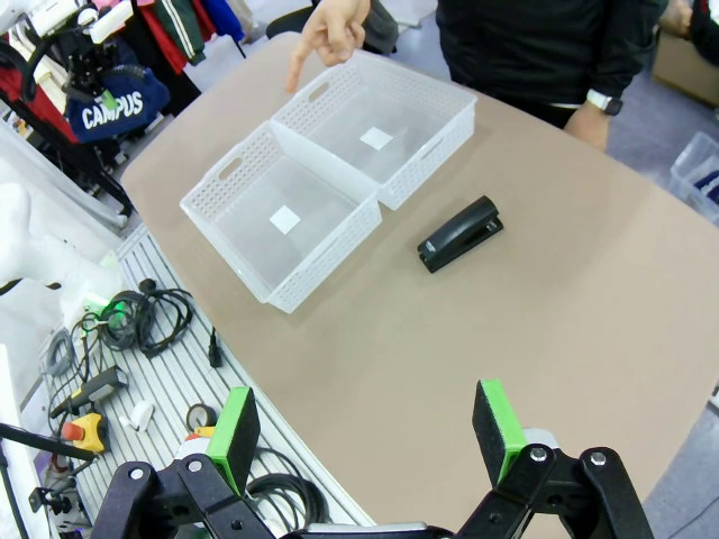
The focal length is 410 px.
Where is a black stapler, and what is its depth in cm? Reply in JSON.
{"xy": [475, 224], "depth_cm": 49.3}
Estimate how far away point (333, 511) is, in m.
0.550
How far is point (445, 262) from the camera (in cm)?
52.2
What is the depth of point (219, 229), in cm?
68.4
